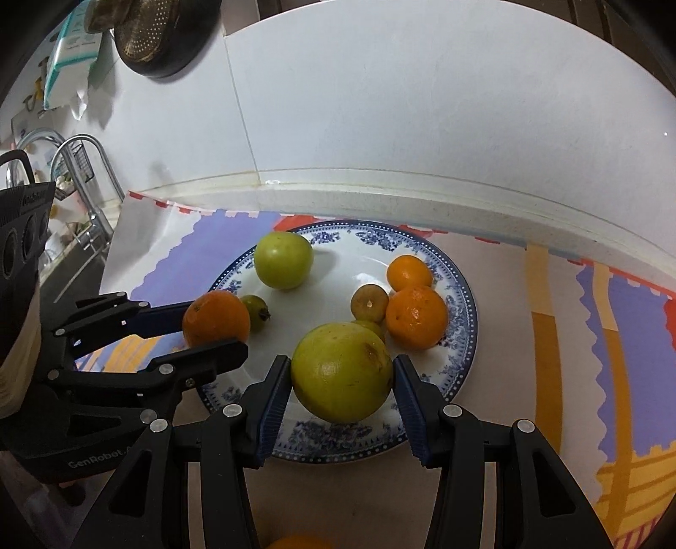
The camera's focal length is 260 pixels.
What's the front-to-back distance from the brownish round fruit seen at column 368, row 302 to the spot at pixel column 326, row 142, relative to the camera? Use a full sentence. Taking the brownish round fruit seen at column 368, row 302 as the reference, the spot at pixel column 326, row 142 is farther away by 64 mm.
From the camera, how far is the green apple seen at column 283, row 260? Use a full sentence. Along the camera's viewing axis, the green apple seen at column 283, row 260 is 193 mm out.
Camera-to-white wall seen at column 422, row 106 range? Use a full sentence. In camera coordinates, the white wall seen at column 422, row 106 has a depth of 173 mm.
What distance separates the spot at pixel column 258, row 165 from the camera? Use a full sentence. From where the picture was taken, the spot at pixel column 258, row 165 is about 281 mm away.
Between the smaller orange seen at column 408, row 273 and the large yellow-green fruit seen at column 341, row 372, which is nearer the lens? Use a full sentence. Between the smaller orange seen at column 408, row 273 and the large yellow-green fruit seen at column 341, row 372, the nearer to the camera turns out to be the large yellow-green fruit.
How far away from the viewer does the spot at pixel column 216, row 88 sit? Use a full sentence. The estimated depth of the spot at pixel column 216, row 88 from the camera is 210 mm.
Taking depth into account, what's the distance between the spot at pixel column 385, row 384 and the white wall seen at column 422, row 106? Use a full sentence. The spot at pixel column 385, row 384 and the white wall seen at column 422, row 106 sit about 215 mm from each other.
The spot at pixel column 181, row 313 or the spot at pixel column 385, row 384, farther from camera? Use a full sentence. From the camera's viewpoint, the farther of the spot at pixel column 181, row 313 and the spot at pixel column 385, row 384 is the spot at pixel column 181, row 313.
